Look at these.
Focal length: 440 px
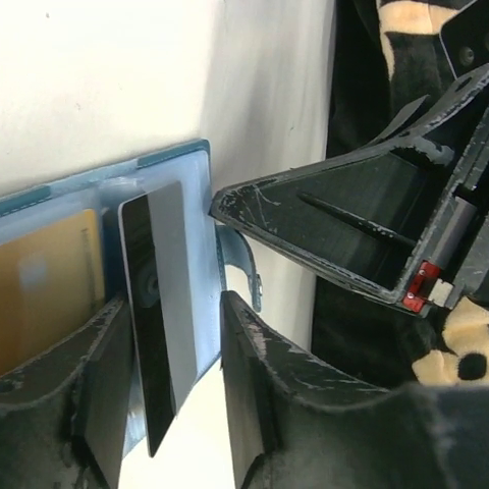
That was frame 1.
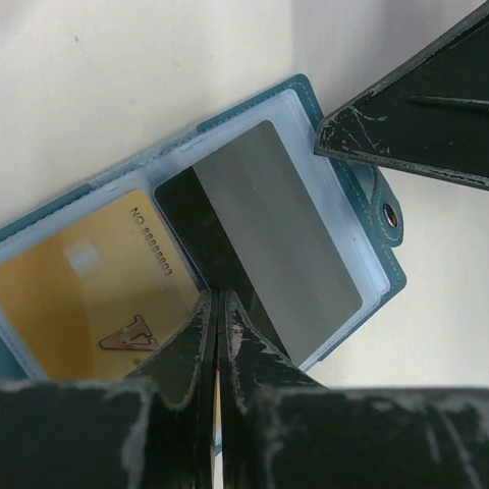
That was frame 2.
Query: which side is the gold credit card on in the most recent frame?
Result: left
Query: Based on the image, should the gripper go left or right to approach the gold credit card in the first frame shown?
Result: left
